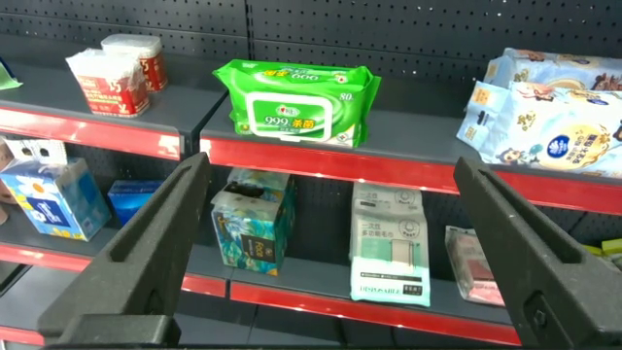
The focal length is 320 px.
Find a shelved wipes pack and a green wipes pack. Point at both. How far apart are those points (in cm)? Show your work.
Shelved wipes pack: pixel (390, 277), depth ≈ 69.7 cm
Green wipes pack: pixel (301, 102), depth ≈ 40.9 cm
Offset across the image ≈ 36.3 cm
Depth offset = 69.7 - 40.9 = 28.8 cm
Straight-line distance = sqrt(offset across the image^2 + depth offset^2) = sqrt(36.3^2 + 28.8^2) = 46.3 cm
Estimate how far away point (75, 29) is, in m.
0.685
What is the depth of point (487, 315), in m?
0.702
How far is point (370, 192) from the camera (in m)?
0.805
